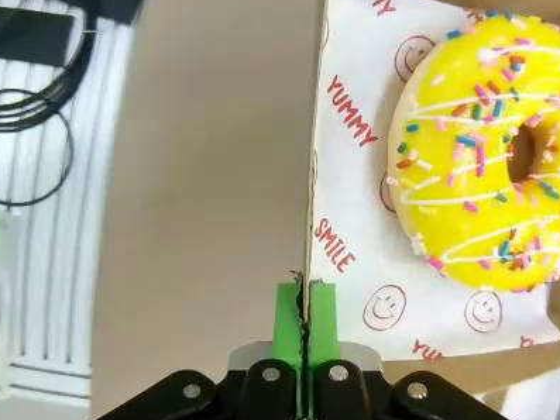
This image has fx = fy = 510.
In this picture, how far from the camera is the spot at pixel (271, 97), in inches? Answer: The depth is 17.6in.
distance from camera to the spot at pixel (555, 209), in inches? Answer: I'd estimate 7.0in.
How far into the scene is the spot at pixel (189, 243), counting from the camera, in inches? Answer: 17.7in, roughly.
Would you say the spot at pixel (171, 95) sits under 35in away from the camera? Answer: Yes.
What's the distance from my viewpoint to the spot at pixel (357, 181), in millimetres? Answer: I'd estimate 196mm.
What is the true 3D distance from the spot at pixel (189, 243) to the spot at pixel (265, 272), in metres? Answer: Close to 0.076m.
